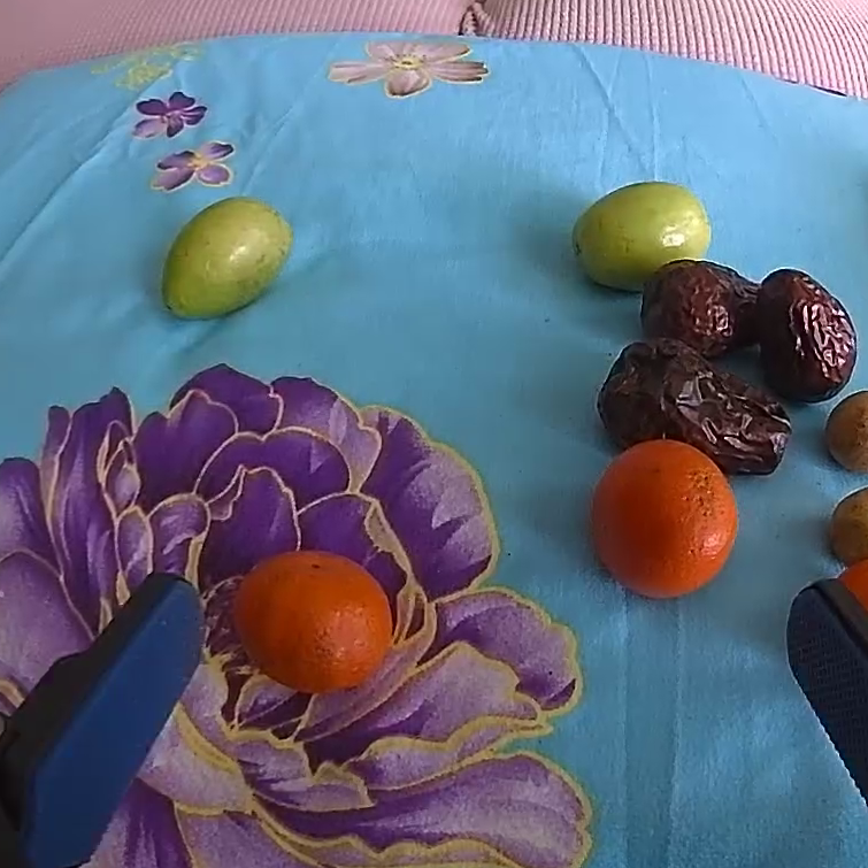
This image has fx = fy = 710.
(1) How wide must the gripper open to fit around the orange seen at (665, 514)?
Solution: 3.5 cm
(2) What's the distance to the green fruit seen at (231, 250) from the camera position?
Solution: 22.8 cm
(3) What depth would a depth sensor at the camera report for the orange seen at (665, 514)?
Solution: 15.4 cm
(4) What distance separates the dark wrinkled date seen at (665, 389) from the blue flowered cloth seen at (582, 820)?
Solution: 11.0 cm
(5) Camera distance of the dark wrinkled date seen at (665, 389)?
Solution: 18.3 cm
